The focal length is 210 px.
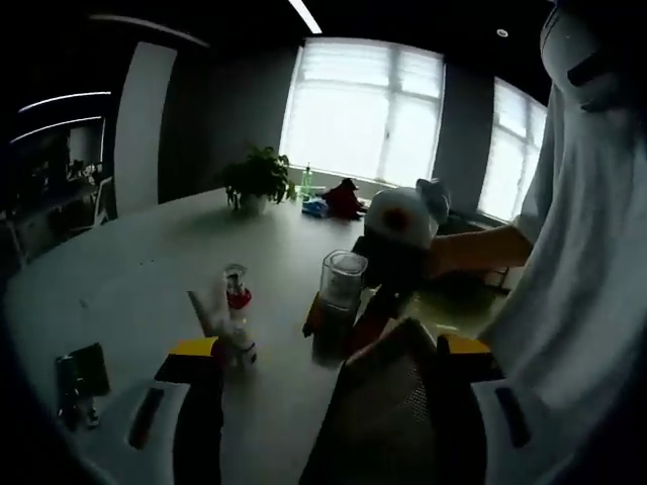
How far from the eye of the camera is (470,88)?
1.568 meters

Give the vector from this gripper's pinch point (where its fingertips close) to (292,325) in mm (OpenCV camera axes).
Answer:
(-70, 121, 290)

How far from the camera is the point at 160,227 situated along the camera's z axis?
70.0cm

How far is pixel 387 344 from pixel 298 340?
18.0cm

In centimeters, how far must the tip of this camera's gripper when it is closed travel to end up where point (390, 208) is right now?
13.3

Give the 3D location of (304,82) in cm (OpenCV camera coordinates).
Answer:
(-28.6, -196.7, 208.2)

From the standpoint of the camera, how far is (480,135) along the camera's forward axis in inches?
69.11

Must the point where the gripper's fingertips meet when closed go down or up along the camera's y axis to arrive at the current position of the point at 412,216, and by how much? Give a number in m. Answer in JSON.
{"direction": "up", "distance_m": 0.076}

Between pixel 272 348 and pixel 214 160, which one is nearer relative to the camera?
pixel 272 348

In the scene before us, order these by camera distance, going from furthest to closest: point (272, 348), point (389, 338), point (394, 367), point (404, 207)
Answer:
point (272, 348) → point (389, 338) → point (394, 367) → point (404, 207)

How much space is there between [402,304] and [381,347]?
14.1 cm

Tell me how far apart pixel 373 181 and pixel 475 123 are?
1.470 metres

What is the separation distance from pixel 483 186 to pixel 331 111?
6.681 feet

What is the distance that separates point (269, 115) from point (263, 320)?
2.599 m

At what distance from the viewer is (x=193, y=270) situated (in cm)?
51.2

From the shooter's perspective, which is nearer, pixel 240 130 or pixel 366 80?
pixel 366 80

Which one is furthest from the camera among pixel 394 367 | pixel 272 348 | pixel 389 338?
pixel 272 348

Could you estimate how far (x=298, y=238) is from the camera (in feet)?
2.726

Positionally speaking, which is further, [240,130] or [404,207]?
[240,130]

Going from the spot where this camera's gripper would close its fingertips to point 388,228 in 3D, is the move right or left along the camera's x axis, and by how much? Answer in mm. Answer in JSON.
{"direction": "right", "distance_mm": 65}

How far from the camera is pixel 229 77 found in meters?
2.096

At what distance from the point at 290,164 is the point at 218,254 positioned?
2142mm

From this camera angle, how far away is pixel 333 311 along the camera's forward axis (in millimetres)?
150

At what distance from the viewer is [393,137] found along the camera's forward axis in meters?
2.130

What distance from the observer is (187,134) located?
2.360m

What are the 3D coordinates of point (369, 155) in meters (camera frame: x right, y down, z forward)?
(0.473, -0.999, 2.274)

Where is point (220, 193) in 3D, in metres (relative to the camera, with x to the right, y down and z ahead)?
(-0.761, -0.348, 1.359)
